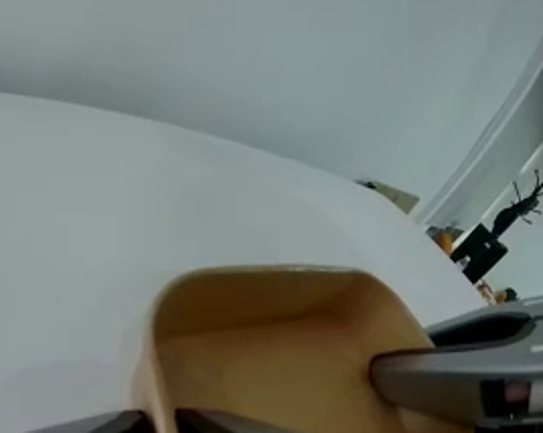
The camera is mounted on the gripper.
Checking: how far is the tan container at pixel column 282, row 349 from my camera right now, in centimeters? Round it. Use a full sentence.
The camera sees the tan container at pixel column 282, row 349 at a depth of 16 centimeters.

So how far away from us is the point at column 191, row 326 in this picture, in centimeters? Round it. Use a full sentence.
The point at column 191, row 326 sits 13 centimeters from the camera.

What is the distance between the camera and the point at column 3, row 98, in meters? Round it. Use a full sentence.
Seen from the camera, the point at column 3, row 98 lies at a depth of 0.22 meters.

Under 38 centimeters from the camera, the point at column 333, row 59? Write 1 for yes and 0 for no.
0

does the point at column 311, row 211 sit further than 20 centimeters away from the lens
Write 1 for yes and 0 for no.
1

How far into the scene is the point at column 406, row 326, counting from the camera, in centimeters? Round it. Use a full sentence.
The point at column 406, row 326 appears at a camera distance of 18 centimeters.

